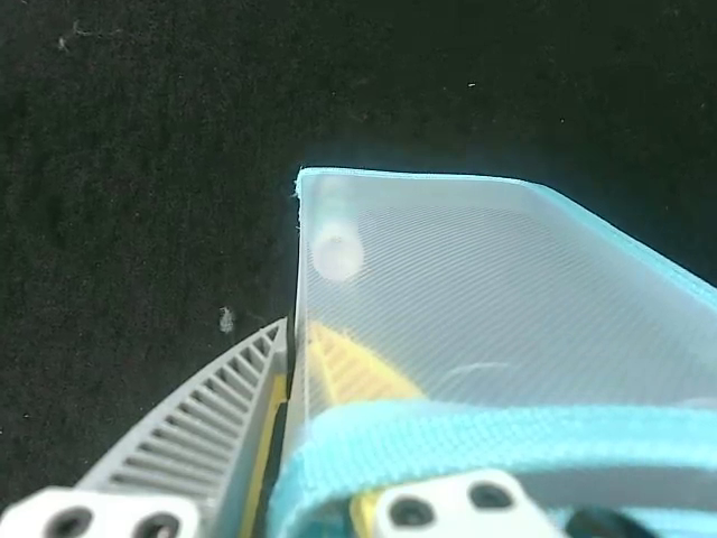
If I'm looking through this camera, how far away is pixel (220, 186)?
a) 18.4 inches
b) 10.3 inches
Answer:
b)
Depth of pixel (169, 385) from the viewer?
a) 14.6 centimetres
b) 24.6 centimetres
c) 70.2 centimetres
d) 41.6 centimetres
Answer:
b)
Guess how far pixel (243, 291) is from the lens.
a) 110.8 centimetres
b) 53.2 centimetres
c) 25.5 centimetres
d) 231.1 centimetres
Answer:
c)
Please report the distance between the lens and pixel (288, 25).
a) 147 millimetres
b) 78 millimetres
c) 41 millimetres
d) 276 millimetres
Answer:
d)
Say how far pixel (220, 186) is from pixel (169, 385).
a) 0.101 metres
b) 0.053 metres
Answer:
a)
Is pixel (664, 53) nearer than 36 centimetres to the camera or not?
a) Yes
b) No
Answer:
a)
